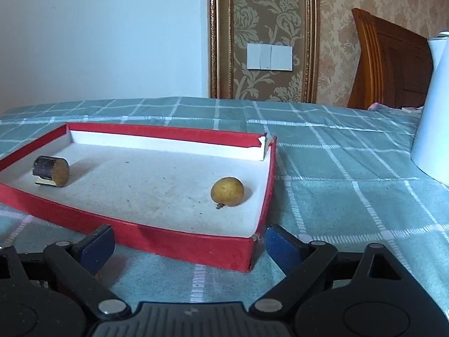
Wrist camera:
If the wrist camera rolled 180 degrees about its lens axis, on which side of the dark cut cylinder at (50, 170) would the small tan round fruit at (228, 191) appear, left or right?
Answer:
left
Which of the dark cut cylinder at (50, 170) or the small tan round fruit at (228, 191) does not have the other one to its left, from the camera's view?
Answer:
the dark cut cylinder
